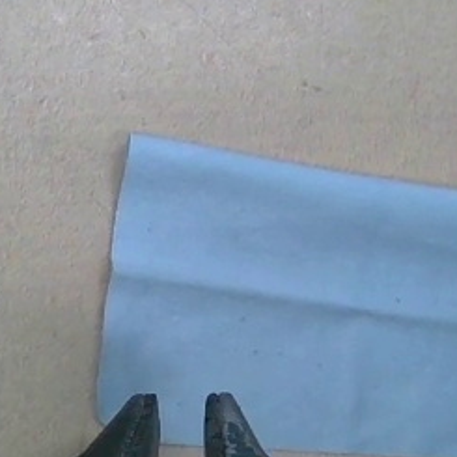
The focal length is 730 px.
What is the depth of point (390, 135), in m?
0.19
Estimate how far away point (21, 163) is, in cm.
16.2
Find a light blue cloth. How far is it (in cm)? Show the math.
Pixel: (375, 318)
Edges: (324, 450), (365, 178)
Size in pixels = √((365 − 324)² + (450 − 178)²) = 275 px
Real size ≈ 7.0 cm
Depth = focal length × real size / size in pixels = 730 × 7.0 / 275 = 18.6 cm
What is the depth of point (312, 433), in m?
0.18
